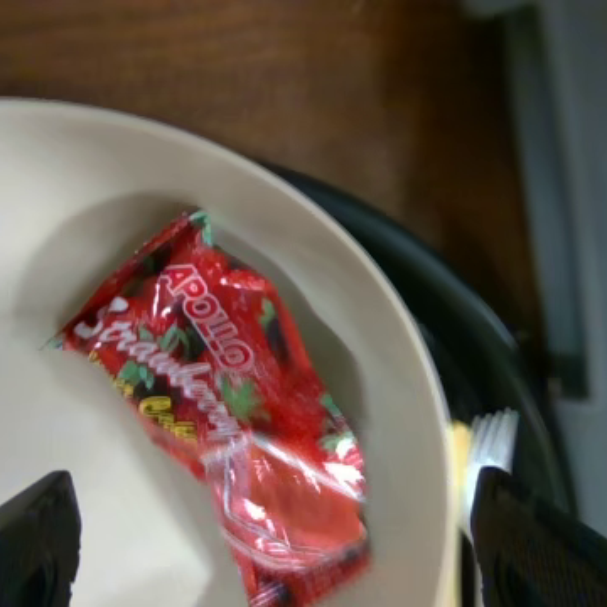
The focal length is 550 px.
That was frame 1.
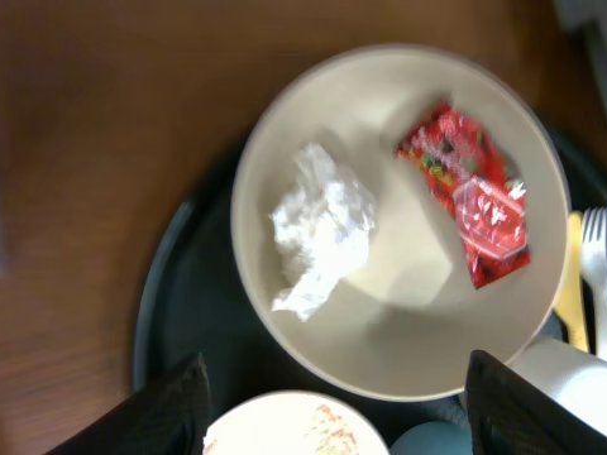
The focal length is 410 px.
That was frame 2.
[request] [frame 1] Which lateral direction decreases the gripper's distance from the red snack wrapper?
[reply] Left.
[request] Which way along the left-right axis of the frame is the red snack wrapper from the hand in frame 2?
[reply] Right.
